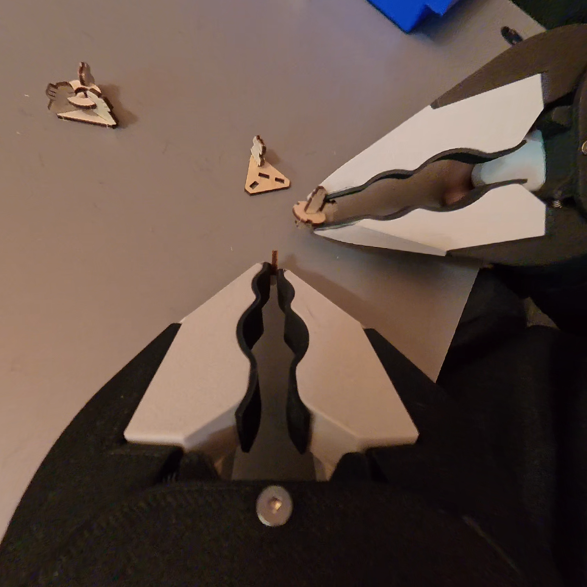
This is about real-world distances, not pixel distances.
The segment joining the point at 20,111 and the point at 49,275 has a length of 9 cm.
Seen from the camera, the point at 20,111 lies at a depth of 15 cm.
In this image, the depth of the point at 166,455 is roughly 6 cm.
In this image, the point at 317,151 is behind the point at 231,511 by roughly 16 cm.
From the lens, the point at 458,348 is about 20 cm away.
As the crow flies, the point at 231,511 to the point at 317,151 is 21 cm.
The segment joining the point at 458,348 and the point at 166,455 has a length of 19 cm.
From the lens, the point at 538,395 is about 18 cm away.
